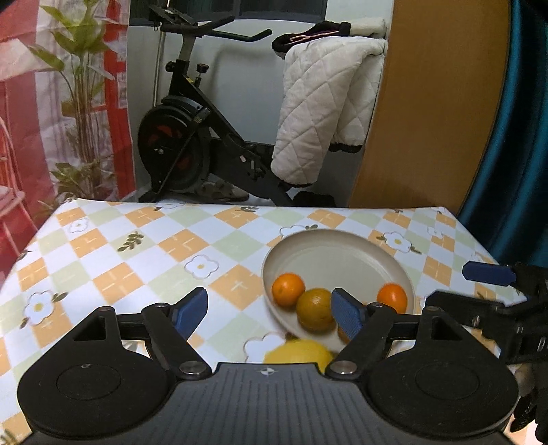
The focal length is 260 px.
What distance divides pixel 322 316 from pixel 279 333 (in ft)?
0.173

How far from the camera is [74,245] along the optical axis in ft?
1.044

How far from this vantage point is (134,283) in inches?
11.22

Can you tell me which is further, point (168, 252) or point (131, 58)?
point (131, 58)

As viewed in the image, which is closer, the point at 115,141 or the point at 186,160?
the point at 115,141

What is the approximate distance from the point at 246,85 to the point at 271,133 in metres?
0.289

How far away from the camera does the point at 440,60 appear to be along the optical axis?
1.251 ft

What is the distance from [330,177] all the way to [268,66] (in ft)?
2.151

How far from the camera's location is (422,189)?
0.576 m

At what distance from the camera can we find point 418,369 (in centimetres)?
5.1

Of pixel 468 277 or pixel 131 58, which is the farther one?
pixel 131 58

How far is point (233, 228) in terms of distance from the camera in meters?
0.399

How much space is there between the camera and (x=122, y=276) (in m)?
0.291

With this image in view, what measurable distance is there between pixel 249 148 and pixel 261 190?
31.7cm

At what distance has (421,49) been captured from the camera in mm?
387

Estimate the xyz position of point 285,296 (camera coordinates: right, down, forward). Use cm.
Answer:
(1.9, 6.7, 26.0)

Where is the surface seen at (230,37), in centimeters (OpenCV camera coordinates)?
(-17.5, -92.8, 95.4)
